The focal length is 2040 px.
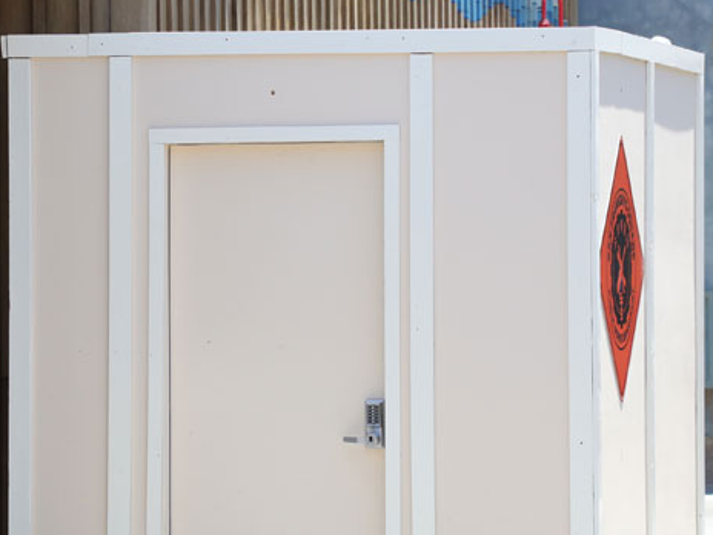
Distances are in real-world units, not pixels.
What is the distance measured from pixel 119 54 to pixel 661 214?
273cm

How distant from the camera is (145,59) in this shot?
897 cm

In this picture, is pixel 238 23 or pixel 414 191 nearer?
pixel 414 191

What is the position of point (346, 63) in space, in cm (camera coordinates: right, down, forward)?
(-4, -89, 892)

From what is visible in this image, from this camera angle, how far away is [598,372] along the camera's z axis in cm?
881

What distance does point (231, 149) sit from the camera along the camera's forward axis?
902 cm

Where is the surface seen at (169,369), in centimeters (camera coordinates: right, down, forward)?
(-83, 45, 903)

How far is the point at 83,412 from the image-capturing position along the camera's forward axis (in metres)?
9.05

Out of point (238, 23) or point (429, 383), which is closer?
point (429, 383)

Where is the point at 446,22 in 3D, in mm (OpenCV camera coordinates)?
(620, -1689, 14074)

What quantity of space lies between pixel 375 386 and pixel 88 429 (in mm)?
1291

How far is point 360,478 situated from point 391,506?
188 millimetres

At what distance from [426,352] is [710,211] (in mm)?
8144

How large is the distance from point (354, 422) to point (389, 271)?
680mm

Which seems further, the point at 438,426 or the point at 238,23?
the point at 238,23

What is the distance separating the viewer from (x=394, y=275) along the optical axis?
8900mm

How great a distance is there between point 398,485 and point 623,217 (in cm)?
158

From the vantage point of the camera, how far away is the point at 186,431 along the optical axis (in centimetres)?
904

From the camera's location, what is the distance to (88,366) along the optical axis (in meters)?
9.03

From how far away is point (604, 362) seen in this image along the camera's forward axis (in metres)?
8.94

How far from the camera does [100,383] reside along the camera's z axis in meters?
9.03
